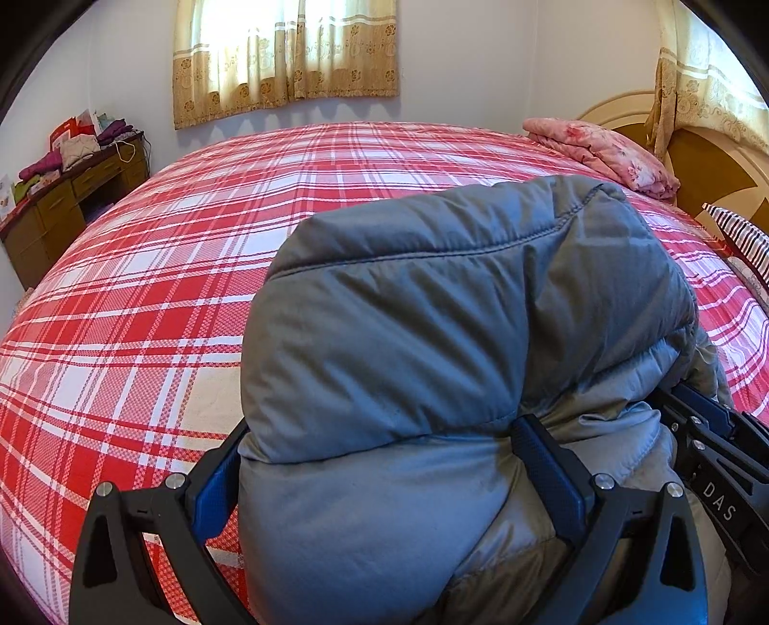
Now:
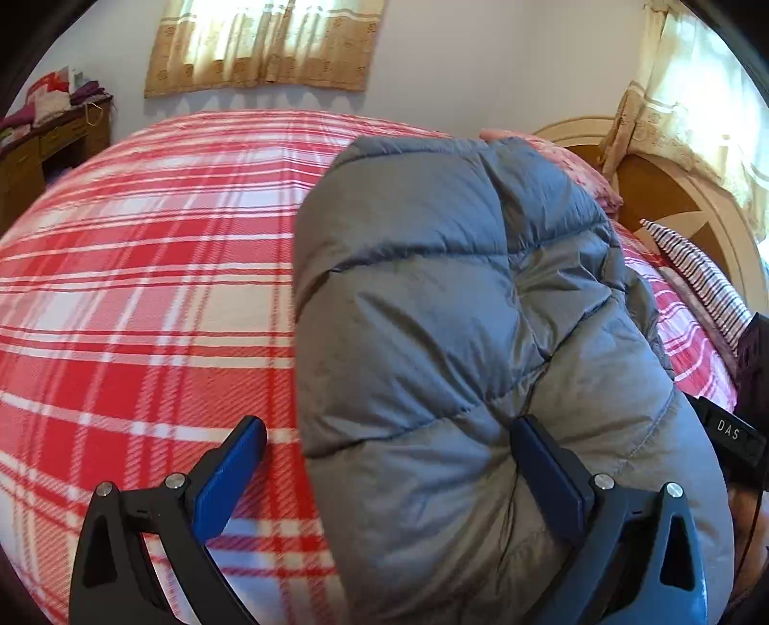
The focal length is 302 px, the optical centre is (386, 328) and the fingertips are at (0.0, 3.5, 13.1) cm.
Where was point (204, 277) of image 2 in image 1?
[191, 357]
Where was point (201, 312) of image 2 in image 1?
[185, 405]
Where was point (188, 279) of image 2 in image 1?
[177, 359]
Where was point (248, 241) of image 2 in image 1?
[242, 304]
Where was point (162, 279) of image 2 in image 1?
[154, 357]
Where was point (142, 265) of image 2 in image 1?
[139, 338]
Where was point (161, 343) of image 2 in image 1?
[148, 440]
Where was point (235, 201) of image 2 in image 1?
[239, 248]
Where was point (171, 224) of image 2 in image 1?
[172, 284]
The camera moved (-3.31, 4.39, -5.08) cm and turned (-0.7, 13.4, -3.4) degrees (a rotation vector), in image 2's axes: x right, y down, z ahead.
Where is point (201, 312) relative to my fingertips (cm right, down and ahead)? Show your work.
In image 1: (185, 405)
Lens distortion: too large to triangulate
Estimated depth ≈ 16.1 cm
Right of the camera ≈ -11.5 cm
Down from the camera ≈ -1.0 cm
Offset = (right, down, depth) - fingertips = (-11.5, -1.0, 16.1) - (0.0, 3.5, 13.1) = (-11.5, -4.5, 3.0) cm
Would the fingertips close on that exact spot? no
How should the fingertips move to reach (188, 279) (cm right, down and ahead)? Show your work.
In image 1: (177, 359)
Lens distortion: too large to triangulate
Estimated depth ≈ 17.7 cm
Right of the camera ≈ -14.1 cm
Down from the camera ≈ -3.5 cm
Offset = (right, down, depth) - fingertips = (-14.1, -3.5, 17.7) - (0.0, 3.5, 13.1) = (-14.1, -7.0, 4.6) cm
Would the fingertips close on that exact spot? no
